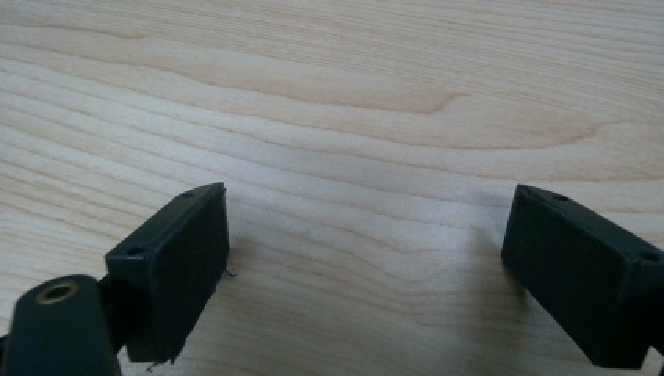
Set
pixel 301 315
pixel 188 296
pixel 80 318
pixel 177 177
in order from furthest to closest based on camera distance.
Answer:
1. pixel 177 177
2. pixel 301 315
3. pixel 188 296
4. pixel 80 318

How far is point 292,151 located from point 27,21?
0.141 m

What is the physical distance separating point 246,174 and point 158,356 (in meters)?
0.064

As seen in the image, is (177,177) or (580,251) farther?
(177,177)

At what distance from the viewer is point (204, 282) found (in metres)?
0.077

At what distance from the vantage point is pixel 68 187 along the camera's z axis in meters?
0.114

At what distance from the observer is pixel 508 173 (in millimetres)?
115

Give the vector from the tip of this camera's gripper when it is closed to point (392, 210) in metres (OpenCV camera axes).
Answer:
(0.011, 0.001, -0.004)

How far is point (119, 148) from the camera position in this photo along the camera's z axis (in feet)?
0.396

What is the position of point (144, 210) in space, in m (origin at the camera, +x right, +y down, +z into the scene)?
(-0.060, 0.007, 0.109)

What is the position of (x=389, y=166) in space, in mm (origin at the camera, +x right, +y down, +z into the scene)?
(20, -7, 116)

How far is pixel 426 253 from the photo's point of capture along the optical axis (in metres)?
0.103

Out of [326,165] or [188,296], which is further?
[326,165]

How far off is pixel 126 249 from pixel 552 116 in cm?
14.0

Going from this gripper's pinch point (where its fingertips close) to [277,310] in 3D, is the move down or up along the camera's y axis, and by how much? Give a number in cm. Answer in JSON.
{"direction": "down", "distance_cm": 2.8}

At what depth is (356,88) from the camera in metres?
0.132

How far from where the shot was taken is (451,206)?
109 millimetres

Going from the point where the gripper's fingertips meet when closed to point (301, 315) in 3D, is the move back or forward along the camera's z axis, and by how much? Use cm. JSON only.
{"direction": "back", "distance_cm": 1.8}

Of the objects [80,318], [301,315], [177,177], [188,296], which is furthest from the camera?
[177,177]

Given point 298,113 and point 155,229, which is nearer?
point 155,229

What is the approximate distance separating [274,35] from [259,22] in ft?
0.036

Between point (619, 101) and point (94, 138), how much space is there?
195 millimetres

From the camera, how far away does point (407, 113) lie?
126 mm

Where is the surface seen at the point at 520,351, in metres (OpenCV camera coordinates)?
(0.050, 0.044, 0.090)

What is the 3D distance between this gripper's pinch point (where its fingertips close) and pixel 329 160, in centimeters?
1.9

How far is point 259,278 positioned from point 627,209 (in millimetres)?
118

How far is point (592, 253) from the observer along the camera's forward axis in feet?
0.207
